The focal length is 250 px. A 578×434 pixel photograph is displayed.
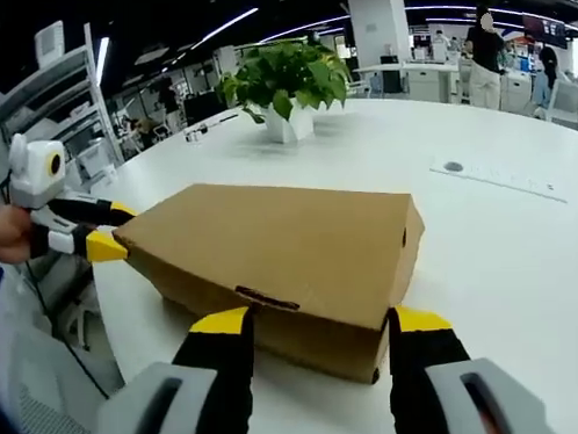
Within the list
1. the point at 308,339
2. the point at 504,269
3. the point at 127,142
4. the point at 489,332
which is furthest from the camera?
the point at 127,142

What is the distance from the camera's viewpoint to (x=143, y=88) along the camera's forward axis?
4.70 meters

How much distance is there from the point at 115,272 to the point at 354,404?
448 mm

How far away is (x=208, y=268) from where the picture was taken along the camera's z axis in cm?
16.0

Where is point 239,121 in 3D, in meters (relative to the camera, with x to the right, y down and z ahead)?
(-0.258, -0.476, 1.148)

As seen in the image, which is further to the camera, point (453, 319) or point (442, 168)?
point (442, 168)

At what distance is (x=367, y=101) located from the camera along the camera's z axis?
91.7 centimetres

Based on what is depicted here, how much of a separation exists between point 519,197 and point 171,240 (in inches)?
18.71

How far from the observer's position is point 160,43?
4.00 meters

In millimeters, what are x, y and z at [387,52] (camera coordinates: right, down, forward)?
(1953, -3433, 3948)

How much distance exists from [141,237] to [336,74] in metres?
0.58

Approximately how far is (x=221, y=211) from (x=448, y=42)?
5.69 metres

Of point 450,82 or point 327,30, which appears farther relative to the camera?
point 327,30

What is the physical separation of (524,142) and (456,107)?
1.202 ft

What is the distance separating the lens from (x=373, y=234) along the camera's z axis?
0.490 feet

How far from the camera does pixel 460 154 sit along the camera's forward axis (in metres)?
0.41

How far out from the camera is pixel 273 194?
0.770ft

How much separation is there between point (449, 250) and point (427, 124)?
0.49 meters

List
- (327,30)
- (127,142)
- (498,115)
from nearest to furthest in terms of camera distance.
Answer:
(498,115) → (127,142) → (327,30)

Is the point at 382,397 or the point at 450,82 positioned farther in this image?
the point at 450,82

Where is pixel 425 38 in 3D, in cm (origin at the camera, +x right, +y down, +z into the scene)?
(307.7, -420.0, 392.4)

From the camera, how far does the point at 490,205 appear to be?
0.27 metres

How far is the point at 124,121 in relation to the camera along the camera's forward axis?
419.0 cm
